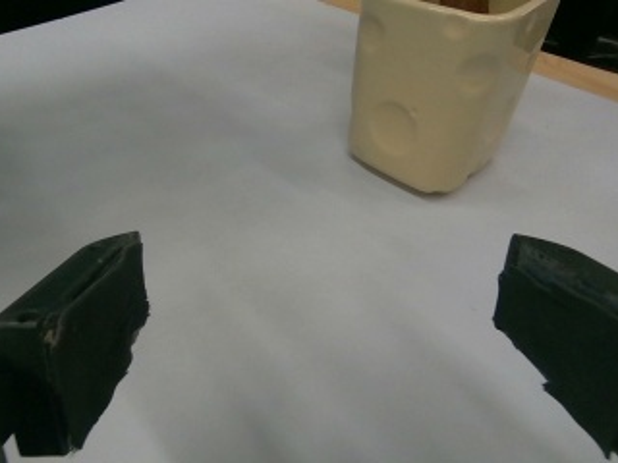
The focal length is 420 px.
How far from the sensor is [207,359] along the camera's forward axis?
19.1 centimetres

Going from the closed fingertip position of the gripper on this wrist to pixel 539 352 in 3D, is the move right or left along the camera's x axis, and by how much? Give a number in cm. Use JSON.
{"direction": "right", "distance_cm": 4.3}

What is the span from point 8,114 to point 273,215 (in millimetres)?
254

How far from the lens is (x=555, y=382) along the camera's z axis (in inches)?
3.14

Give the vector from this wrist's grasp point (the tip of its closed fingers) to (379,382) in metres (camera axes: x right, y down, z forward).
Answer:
(0.030, 0.060, 0.074)

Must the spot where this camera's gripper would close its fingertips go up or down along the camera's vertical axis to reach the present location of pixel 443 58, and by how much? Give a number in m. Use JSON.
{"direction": "up", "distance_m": 0.089}

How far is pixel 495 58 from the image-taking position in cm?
20.0

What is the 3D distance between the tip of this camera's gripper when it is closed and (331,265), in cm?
11.9

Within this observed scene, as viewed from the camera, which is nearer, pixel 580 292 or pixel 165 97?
pixel 580 292

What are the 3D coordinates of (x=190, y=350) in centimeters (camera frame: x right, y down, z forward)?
(-5.6, 5.6, 19.3)

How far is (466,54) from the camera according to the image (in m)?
0.199

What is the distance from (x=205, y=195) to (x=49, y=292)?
206mm

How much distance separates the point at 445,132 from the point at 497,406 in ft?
0.442

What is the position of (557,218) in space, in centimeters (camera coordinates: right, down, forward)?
(14.6, -0.7, 25.9)

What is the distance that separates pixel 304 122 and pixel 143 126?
0.125 meters

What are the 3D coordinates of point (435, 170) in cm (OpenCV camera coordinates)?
(7.2, -3.5, 24.8)

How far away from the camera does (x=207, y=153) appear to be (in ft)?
0.972

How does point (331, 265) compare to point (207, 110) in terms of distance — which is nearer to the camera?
point (331, 265)

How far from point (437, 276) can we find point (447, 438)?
3.22 inches

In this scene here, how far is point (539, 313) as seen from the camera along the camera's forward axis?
0.268 ft

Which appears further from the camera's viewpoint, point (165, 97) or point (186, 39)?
point (186, 39)

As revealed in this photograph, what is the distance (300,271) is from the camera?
0.227 metres

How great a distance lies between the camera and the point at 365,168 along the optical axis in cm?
28.7

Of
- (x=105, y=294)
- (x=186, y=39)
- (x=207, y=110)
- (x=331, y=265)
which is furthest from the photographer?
(x=186, y=39)

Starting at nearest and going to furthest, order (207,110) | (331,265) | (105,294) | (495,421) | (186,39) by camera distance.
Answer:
(105,294), (495,421), (331,265), (207,110), (186,39)

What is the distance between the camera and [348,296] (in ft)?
0.712

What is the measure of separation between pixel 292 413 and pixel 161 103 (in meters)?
0.275
